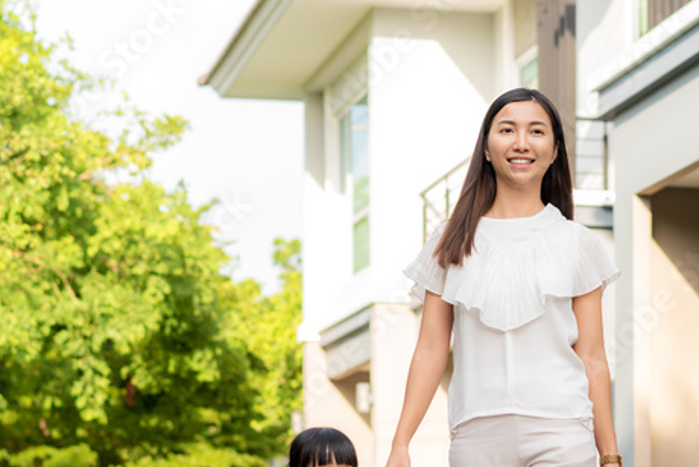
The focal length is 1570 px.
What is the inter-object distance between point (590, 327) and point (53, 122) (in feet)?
44.1

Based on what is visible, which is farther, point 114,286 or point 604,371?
point 114,286

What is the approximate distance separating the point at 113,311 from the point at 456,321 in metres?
13.9

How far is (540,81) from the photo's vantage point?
15641mm

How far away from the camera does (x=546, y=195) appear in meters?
5.00

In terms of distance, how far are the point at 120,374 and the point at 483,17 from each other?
920 centimetres

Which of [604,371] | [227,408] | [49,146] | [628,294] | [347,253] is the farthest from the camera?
[227,408]

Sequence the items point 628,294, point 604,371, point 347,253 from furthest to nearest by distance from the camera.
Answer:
point 347,253 > point 628,294 > point 604,371

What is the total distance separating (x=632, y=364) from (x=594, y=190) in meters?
2.75

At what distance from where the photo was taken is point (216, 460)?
2975 cm

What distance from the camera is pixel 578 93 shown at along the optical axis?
1675 cm

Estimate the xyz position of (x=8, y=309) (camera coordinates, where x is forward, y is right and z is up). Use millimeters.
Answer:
(16747, -3534, -802)

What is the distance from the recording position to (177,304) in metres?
21.2

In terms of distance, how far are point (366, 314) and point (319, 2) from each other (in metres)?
3.78

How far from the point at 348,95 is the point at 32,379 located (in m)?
5.49

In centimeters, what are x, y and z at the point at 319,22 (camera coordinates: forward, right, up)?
(1988, -35, 262)

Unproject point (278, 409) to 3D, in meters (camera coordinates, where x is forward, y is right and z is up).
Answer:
(37.84, -1.69, -4.23)

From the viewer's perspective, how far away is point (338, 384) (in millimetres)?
21331

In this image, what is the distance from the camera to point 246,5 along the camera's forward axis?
2023cm

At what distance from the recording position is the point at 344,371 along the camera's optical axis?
2004 cm

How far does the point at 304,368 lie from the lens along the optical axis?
21.5 m

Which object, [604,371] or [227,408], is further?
[227,408]

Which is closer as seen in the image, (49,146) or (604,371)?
(604,371)
